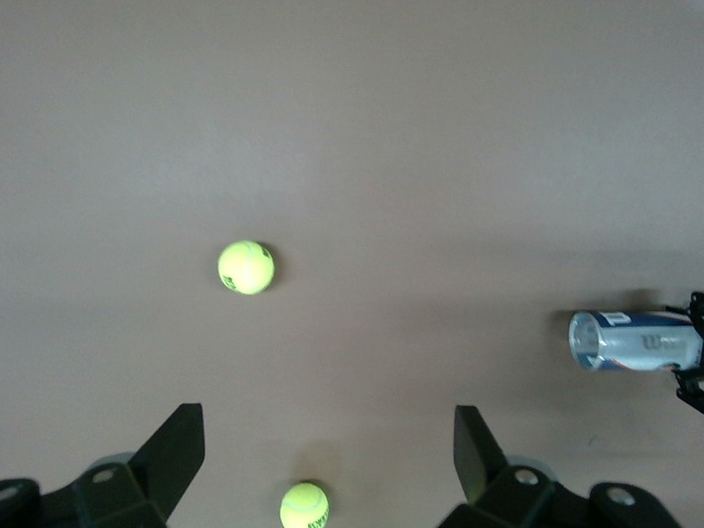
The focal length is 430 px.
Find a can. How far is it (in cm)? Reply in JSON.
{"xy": [607, 340], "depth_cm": 49.4}
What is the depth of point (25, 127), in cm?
56.1
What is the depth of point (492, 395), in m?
0.603
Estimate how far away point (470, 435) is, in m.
0.130
